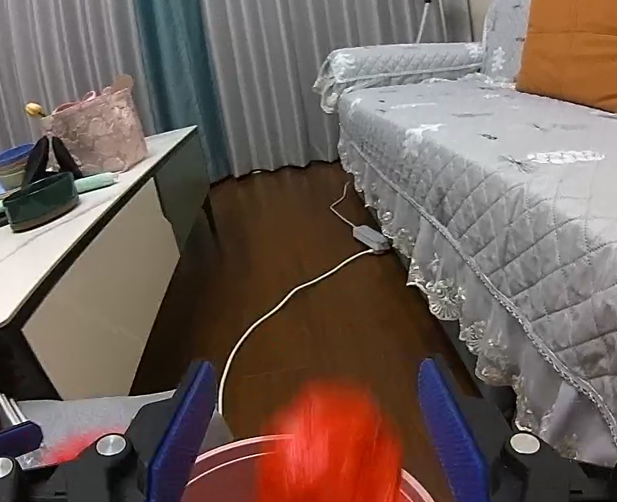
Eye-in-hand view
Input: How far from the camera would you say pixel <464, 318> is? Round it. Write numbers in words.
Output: fifty-six centimetres
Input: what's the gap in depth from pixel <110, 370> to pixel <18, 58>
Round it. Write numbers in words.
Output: one hundred seventeen centimetres
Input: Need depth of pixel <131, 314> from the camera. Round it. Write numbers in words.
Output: sixty-one centimetres
